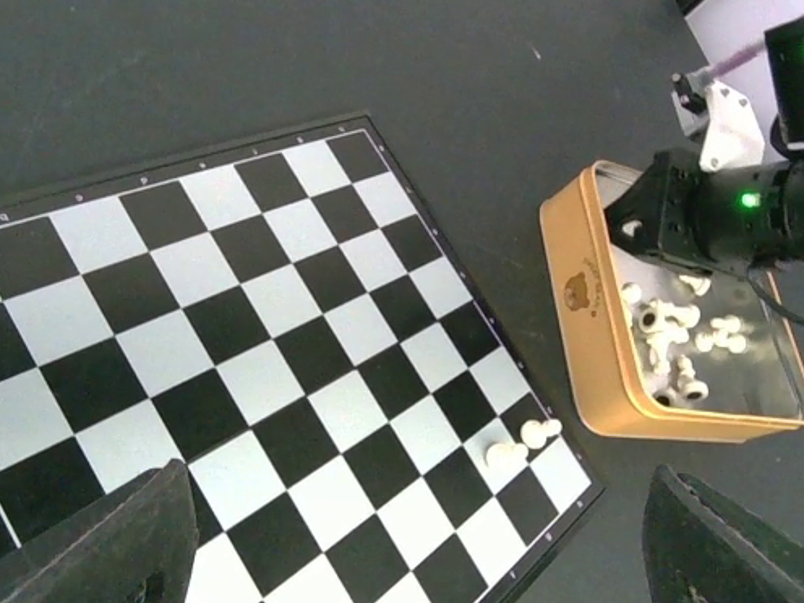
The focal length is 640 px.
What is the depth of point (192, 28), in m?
0.387
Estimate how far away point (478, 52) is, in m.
0.528
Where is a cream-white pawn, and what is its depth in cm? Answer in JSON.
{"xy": [506, 453], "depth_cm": 34.3}
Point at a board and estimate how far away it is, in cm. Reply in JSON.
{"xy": [255, 313], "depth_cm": 31.0}
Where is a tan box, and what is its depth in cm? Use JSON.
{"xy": [762, 396], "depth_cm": 48.2}
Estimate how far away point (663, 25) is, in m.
0.746
